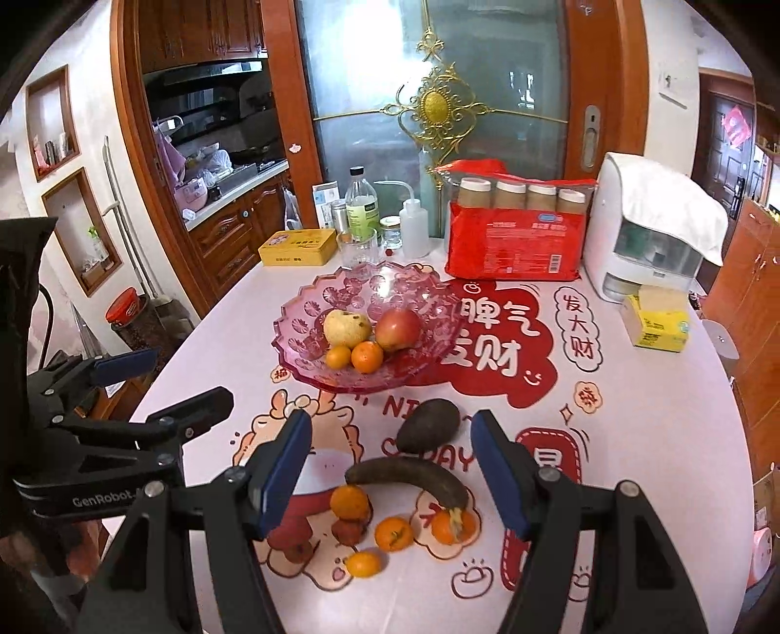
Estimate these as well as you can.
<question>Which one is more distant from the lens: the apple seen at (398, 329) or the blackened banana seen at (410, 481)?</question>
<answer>It would be the apple.</answer>
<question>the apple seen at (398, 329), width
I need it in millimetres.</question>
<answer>I'd say 68 millimetres.</answer>
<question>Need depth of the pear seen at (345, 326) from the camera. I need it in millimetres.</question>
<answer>The pear seen at (345, 326) sits about 423 millimetres away.</answer>
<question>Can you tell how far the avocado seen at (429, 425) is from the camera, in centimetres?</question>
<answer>Depth: 31.7 centimetres.</answer>
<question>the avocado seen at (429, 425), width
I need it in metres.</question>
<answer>Best guess: 0.054 metres.</answer>
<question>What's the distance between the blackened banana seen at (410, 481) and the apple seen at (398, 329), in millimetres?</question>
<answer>Straight line: 203 millimetres.</answer>
